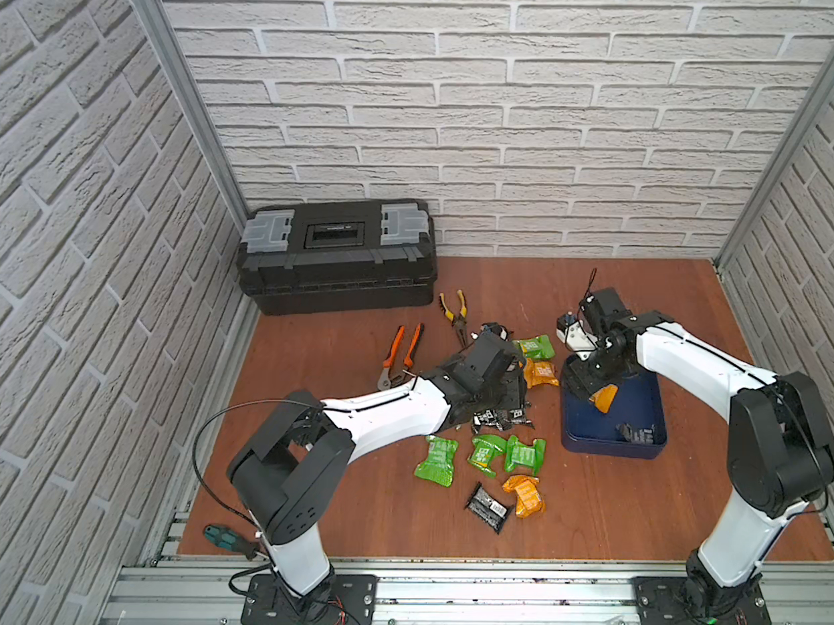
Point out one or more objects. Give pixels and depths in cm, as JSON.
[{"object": "black flat snack packet", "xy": [486, 507], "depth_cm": 83.3}, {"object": "orange cookie packet", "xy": [528, 500], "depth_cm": 84.3}, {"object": "black plastic toolbox", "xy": [324, 256], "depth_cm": 99.4}, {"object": "yellow handled pliers", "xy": [464, 308], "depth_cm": 111.6}, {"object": "black checkered packet in box", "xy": [644, 436], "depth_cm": 91.1}, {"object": "green handled screwdriver", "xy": [211, 533], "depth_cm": 79.3}]
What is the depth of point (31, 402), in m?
0.605
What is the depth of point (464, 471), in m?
0.889
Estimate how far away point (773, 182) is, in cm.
105.3
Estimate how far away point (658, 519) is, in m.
0.843
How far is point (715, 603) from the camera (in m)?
0.657
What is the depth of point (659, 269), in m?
1.233
